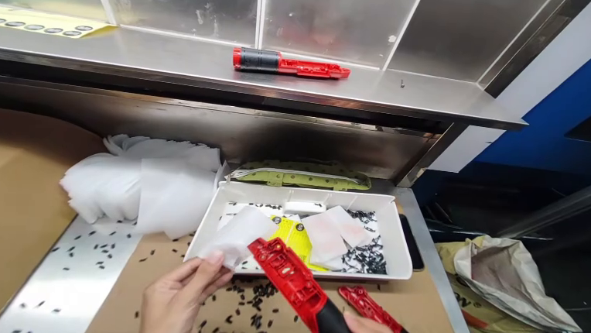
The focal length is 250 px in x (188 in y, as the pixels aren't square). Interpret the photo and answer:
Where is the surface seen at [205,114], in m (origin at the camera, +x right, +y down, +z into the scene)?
(-0.190, -0.151, 0.552)

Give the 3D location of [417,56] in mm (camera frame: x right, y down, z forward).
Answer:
(211, -247, 372)

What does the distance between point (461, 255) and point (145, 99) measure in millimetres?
960

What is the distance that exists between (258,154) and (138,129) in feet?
0.935

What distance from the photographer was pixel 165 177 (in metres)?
0.553

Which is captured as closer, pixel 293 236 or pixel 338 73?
pixel 338 73

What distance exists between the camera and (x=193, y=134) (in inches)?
24.34

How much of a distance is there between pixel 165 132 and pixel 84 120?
170 mm

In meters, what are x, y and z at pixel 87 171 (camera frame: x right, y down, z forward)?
(-0.400, 0.003, 0.562)

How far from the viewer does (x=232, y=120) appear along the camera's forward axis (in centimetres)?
56.4

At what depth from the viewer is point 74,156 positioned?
0.596 metres

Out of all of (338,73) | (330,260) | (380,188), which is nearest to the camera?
(338,73)

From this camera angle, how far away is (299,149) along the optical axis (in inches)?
27.83

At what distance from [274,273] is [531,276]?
990 mm

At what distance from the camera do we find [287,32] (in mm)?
344

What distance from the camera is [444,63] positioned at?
38.1 cm

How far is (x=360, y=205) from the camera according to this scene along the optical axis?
648 millimetres

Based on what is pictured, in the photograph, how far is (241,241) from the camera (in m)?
0.317

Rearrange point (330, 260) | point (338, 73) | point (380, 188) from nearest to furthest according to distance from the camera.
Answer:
point (338, 73) → point (330, 260) → point (380, 188)

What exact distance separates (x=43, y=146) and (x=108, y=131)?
0.361ft

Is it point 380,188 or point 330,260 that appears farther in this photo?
point 380,188

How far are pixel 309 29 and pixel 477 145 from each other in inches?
21.00
